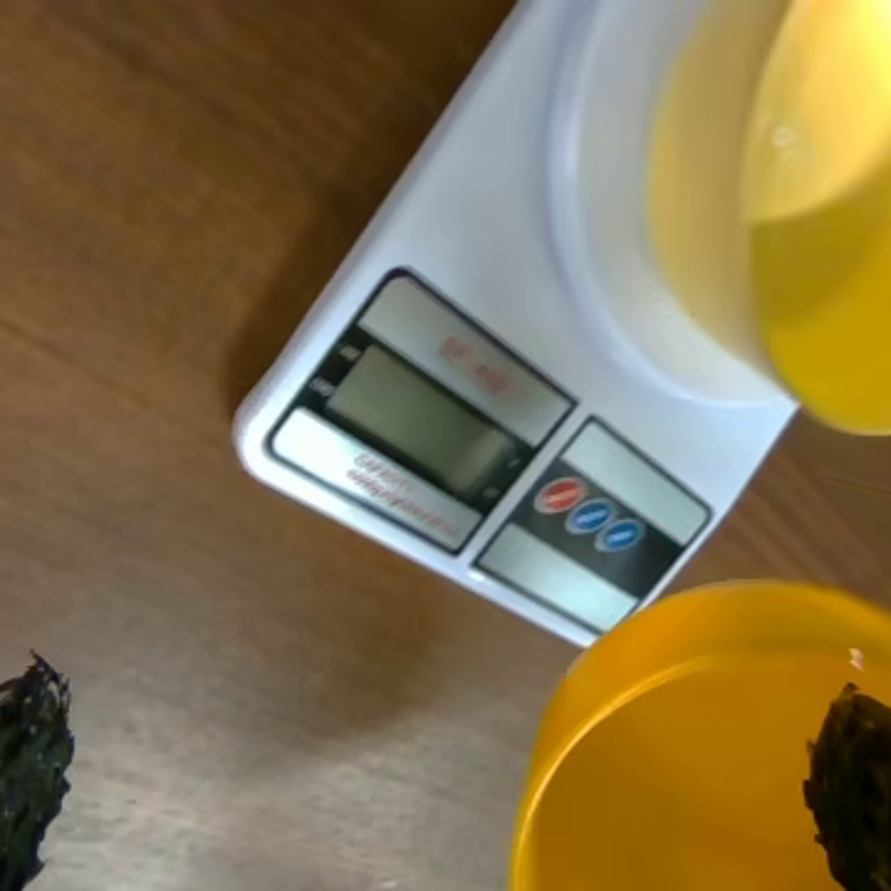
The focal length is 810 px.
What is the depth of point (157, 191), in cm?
18.0
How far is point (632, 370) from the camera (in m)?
0.22
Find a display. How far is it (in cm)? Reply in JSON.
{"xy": [389, 399], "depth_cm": 20.1}
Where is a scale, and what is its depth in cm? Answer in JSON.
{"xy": [483, 417], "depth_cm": 21.3}
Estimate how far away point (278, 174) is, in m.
0.19
